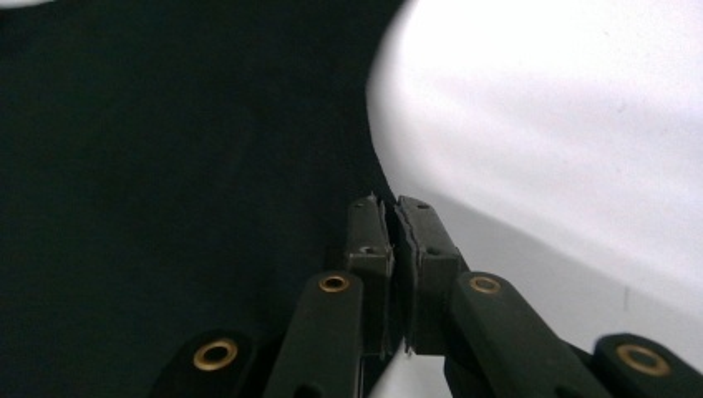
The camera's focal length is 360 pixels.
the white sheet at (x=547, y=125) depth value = 13.1 cm.
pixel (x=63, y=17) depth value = 24.8 cm.
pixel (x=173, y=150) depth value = 17.3 cm.
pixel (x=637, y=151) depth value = 11.9 cm.
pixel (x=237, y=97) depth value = 17.3 cm.
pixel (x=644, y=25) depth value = 13.4 cm.
